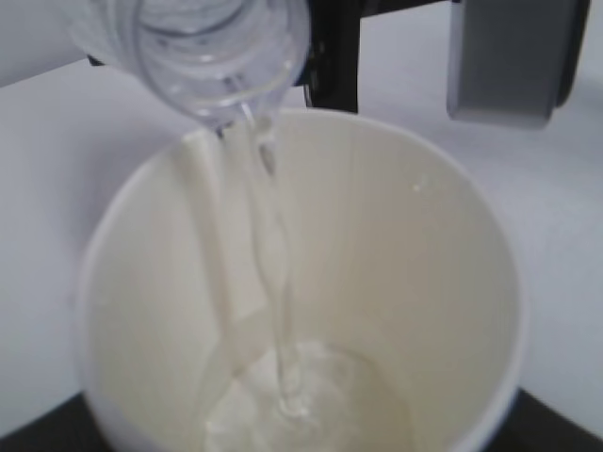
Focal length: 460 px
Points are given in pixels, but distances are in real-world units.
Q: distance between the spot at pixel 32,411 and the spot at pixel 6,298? 2.6 in
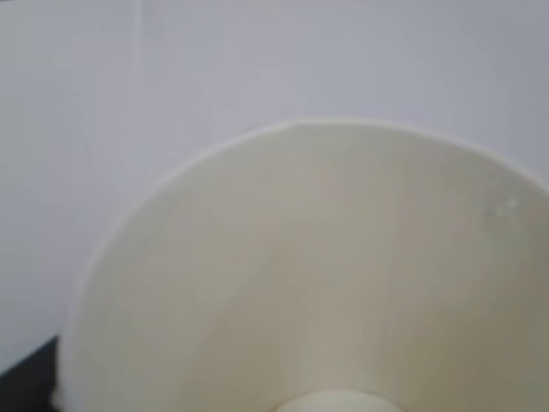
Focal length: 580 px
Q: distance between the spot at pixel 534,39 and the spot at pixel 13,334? 10.2 in
